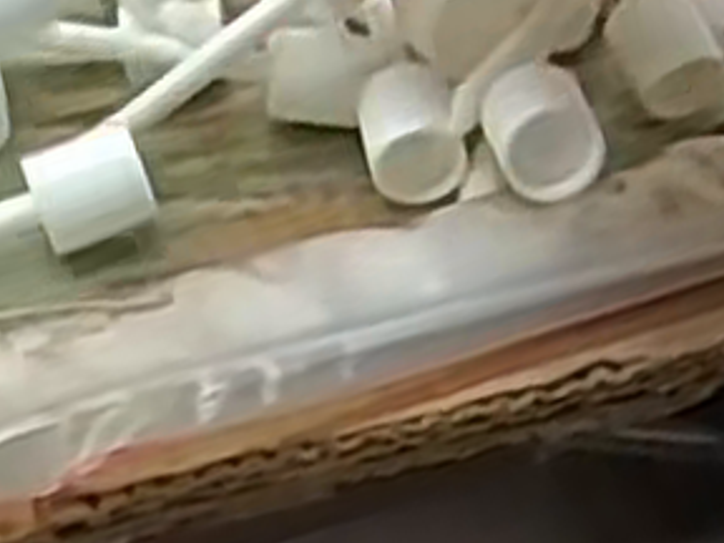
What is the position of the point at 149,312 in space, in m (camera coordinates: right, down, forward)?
(-0.036, 0.007, 0.306)

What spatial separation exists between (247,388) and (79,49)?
0.096 metres

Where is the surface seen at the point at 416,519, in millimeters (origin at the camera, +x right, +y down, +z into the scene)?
(12, 53, 391)

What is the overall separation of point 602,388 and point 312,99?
8.2cm

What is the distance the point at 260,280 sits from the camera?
31.2 centimetres

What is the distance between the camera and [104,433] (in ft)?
0.938

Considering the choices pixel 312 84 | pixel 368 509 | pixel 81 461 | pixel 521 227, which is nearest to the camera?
pixel 81 461

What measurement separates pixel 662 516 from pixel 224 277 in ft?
0.430

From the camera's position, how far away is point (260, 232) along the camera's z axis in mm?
342

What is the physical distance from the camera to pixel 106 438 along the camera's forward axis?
0.938ft

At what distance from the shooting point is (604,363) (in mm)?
317

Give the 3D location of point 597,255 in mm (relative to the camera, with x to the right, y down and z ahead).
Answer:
(40, -3, 318)

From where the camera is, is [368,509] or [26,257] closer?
[26,257]

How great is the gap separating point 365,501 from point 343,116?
0.087m

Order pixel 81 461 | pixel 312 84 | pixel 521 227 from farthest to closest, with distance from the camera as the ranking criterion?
pixel 312 84 → pixel 521 227 → pixel 81 461

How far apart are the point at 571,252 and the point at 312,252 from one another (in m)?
0.045

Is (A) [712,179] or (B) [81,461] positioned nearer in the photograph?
(B) [81,461]

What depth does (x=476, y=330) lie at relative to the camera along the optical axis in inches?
12.27

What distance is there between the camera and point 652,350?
0.319m

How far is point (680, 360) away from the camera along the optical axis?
1.054 ft

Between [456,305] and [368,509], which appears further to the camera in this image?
[368,509]

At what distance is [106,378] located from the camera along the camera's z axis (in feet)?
0.963
